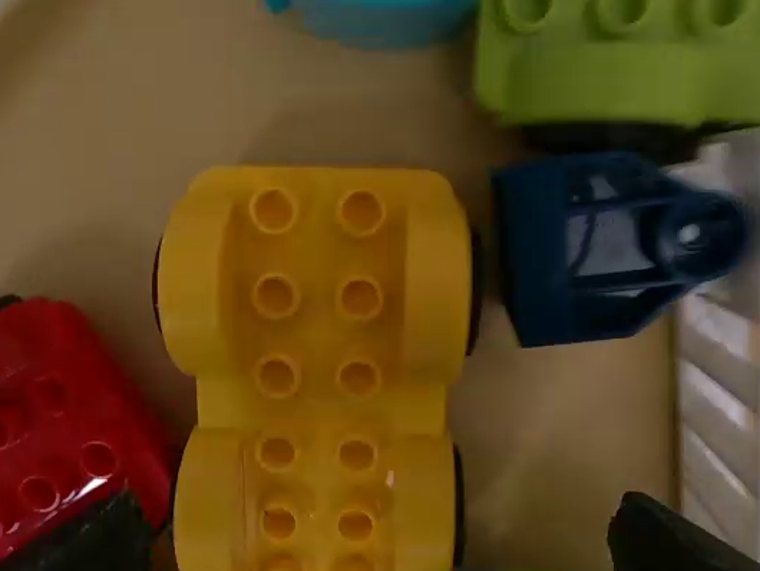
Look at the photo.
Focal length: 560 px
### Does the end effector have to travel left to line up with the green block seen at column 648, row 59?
no

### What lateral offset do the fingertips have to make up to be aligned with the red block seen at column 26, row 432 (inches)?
2.9 inches to the left

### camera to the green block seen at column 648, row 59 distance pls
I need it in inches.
approximately 3.9 inches

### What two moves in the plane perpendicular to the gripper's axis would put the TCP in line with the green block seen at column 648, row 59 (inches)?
1.9 inches to the right, 2.8 inches up

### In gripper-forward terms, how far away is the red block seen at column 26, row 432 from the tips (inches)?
approximately 1.0 inches

